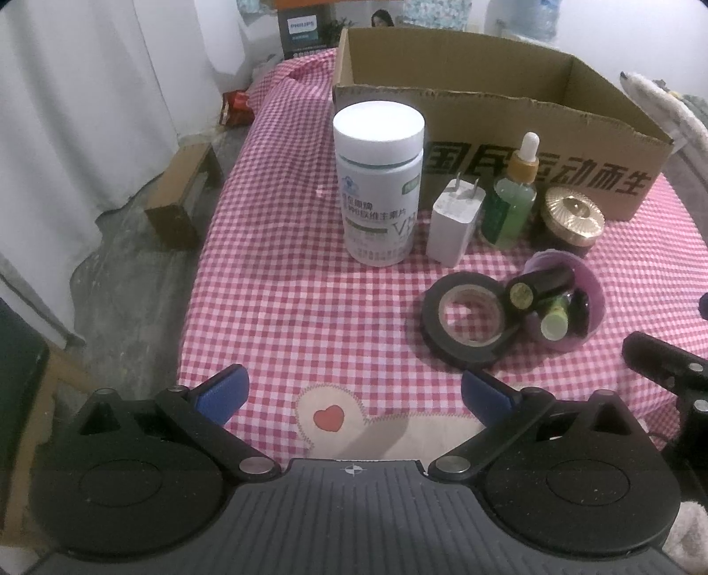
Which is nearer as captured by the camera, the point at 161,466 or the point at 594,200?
the point at 161,466

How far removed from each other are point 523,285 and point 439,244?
0.072 meters

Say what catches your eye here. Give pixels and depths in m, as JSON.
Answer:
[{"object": "small brown box", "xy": [185, 194], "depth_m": 0.773}, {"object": "white vitamin bottle", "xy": [378, 182], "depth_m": 0.173}, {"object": "open cardboard box", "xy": [509, 129], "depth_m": 0.194}, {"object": "green dropper bottle", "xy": [513, 198], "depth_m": 0.202}, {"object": "gold-lidded jar", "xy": [573, 221], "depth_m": 0.202}, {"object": "black tape roll", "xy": [468, 321], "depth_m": 0.205}]

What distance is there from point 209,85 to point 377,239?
1363 millimetres

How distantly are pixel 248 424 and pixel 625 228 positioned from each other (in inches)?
14.85

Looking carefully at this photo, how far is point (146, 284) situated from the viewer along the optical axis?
819mm

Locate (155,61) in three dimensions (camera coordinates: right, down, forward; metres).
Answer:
(-0.828, -0.952, 0.933)

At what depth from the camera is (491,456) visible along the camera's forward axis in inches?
2.43

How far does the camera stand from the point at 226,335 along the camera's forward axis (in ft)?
0.705

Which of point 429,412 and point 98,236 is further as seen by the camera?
point 98,236

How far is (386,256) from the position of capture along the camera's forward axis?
22.7cm

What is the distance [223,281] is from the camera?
0.783ft

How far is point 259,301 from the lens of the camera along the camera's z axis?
228 millimetres

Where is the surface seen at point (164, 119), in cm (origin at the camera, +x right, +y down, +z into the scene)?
(-76.7, -69.4, 104.2)

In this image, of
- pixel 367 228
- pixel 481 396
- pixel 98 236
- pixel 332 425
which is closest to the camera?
pixel 481 396

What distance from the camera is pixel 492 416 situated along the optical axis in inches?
3.95

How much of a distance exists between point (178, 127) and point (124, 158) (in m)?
0.399

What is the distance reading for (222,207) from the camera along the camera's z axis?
0.288 metres
